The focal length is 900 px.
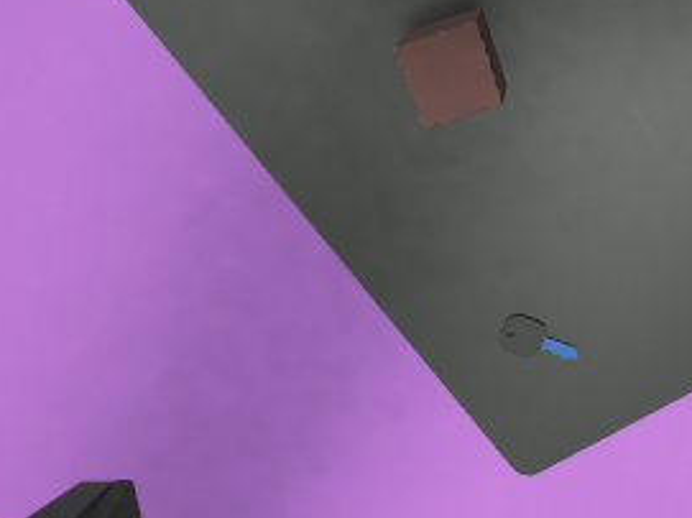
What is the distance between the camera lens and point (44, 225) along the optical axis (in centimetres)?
46.8

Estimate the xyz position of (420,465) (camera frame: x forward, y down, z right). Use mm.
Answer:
(484, 112, 40)

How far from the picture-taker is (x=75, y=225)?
46.5cm

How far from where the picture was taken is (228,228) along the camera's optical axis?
0.449 metres

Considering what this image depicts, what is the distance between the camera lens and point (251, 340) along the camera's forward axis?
18.60 inches

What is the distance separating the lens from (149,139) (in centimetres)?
43.9

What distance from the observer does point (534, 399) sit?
452mm

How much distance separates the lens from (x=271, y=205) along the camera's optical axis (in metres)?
0.440

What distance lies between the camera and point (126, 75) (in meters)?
0.429
